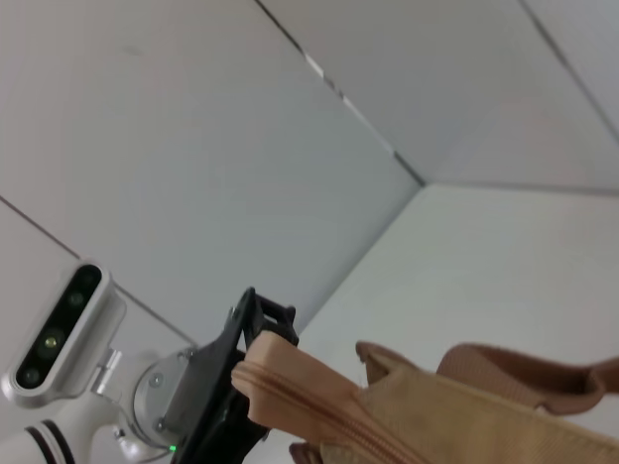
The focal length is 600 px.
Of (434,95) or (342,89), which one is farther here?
(342,89)

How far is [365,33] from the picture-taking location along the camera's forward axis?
0.68 metres

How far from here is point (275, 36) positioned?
830 millimetres

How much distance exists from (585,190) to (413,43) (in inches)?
9.33

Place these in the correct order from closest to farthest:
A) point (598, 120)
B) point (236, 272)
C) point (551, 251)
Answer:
point (598, 120) → point (551, 251) → point (236, 272)

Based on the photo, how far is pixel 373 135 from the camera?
2.922ft

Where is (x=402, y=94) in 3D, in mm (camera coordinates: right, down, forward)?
(114, -169, 737)

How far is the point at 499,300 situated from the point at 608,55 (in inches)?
10.05

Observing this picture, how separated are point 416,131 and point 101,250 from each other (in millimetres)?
435

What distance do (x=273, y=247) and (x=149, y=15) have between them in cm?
34.4

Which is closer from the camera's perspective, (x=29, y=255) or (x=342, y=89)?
(x=29, y=255)

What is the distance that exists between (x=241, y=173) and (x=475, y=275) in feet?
1.15

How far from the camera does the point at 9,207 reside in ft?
2.38

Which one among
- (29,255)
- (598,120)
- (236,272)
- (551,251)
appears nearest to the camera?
(598,120)

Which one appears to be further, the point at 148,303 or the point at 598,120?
the point at 148,303

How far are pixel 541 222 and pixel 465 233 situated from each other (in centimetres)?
10.6

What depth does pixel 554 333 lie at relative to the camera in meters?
0.53

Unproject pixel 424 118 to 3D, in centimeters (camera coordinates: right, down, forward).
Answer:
(14.3, -14.2, 74.8)

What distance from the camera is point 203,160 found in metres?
0.81

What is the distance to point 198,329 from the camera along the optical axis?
834 mm

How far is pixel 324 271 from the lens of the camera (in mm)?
892

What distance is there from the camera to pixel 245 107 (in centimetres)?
82.6

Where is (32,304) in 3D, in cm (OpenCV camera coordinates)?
(-34.0, 9.0, 74.8)
